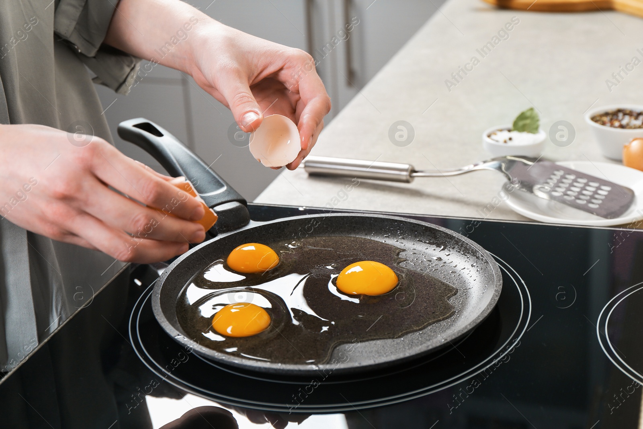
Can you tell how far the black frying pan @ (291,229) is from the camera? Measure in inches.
27.6 in.
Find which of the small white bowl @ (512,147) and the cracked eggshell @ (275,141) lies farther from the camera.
The small white bowl.
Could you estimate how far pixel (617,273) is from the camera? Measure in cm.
63.0 cm.
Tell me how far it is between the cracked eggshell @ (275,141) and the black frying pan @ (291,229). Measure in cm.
7.5 cm.
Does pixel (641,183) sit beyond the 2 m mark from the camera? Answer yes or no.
No.
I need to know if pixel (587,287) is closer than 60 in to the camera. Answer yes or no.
Yes.
